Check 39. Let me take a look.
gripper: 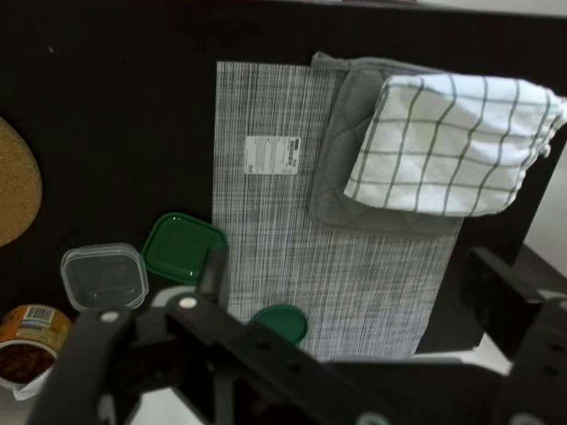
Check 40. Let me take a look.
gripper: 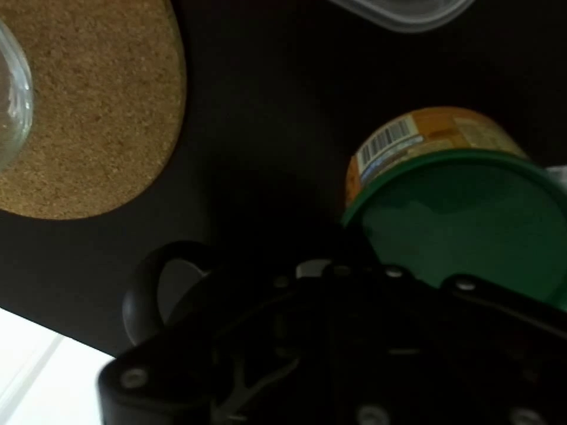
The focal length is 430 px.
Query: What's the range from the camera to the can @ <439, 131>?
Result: 0.175 metres
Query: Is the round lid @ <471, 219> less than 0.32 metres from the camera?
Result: yes
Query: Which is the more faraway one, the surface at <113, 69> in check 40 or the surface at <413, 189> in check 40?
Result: the surface at <113, 69> in check 40
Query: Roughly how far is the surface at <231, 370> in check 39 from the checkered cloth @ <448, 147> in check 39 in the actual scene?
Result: 0.451 metres
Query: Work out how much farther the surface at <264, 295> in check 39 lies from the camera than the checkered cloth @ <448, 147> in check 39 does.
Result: 0.099 metres
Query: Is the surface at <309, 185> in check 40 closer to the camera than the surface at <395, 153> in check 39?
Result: yes
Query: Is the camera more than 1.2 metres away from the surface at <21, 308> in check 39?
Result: no
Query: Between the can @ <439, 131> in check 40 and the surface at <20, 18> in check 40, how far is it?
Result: 0.191 metres
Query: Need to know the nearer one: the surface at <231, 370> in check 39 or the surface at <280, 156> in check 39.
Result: the surface at <231, 370> in check 39
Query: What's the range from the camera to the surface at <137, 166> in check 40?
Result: 0.229 metres
